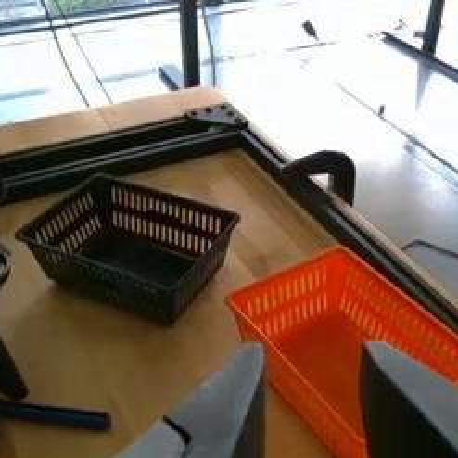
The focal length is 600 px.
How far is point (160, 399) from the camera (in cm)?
42.8
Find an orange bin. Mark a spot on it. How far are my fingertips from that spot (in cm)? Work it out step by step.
Where the fingertips would meet: at (322, 360), depth ≈ 10.9 cm
Orange bin: at (355, 325), depth ≈ 48.1 cm
Ahead = object depth - fingertip depth = 48.1 - 10.9 = 37.2 cm
Right of the fingertips ≈ 6.2 cm
Down from the fingertips ≈ 3.5 cm
Distance = √(ahead² + right² + down²) = √(37.2² + 6.2² + 3.5²) = 37.9 cm
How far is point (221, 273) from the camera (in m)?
0.538
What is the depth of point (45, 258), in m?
0.494
